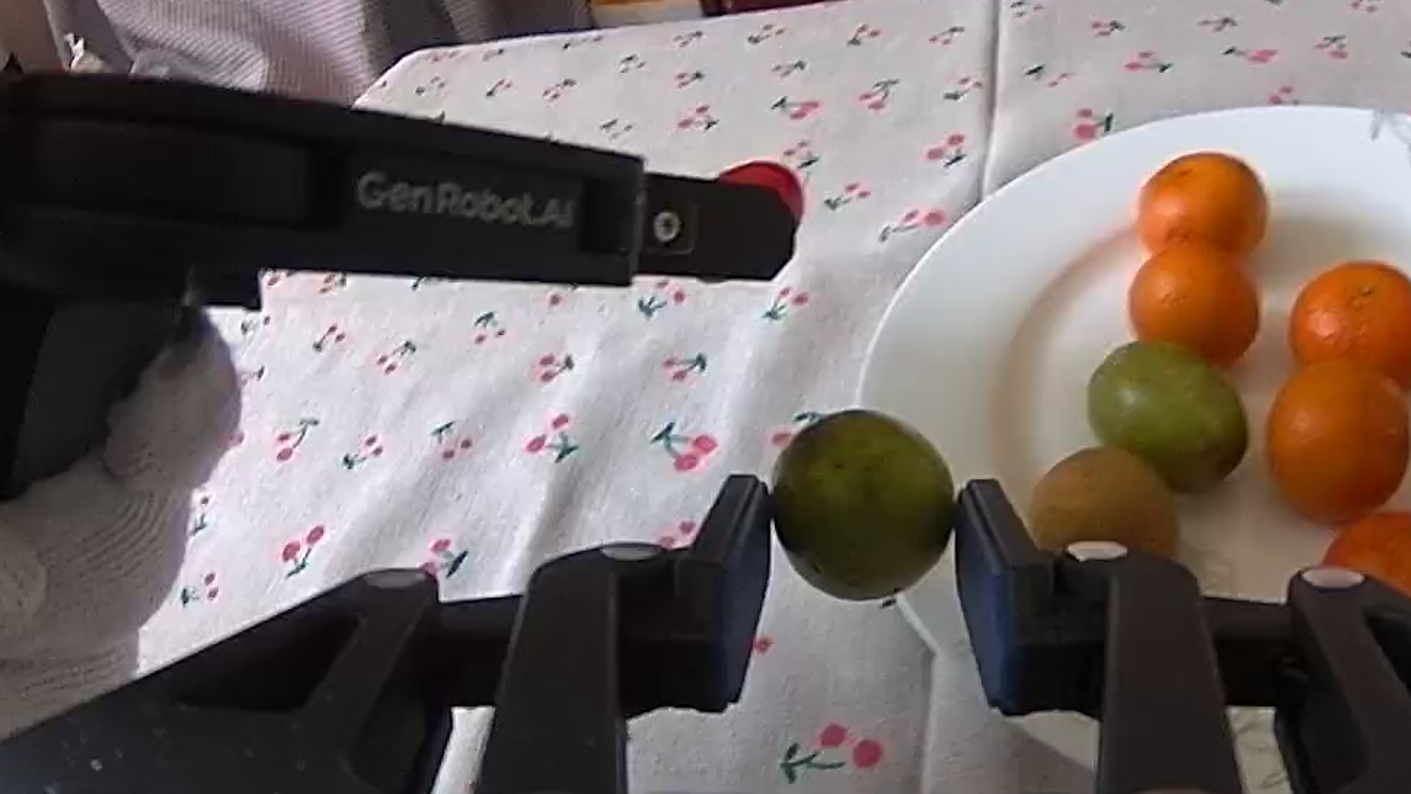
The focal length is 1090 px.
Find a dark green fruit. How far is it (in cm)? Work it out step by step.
Position in the image: (858, 481)
Opposite edges: (852, 599), (871, 411)
Size in the image = sqrt((871 - 852)^2 + (599 - 411)^2) = 189 px
Physical size ≈ 2.5 cm
Distance = focal length * physical size / size in the image = 1090 * 2.5 / 189 = 14.4 cm
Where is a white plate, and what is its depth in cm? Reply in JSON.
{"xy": [996, 329], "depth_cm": 25.3}
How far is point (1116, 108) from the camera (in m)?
0.32
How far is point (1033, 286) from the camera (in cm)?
26.4
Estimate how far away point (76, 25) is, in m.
0.58
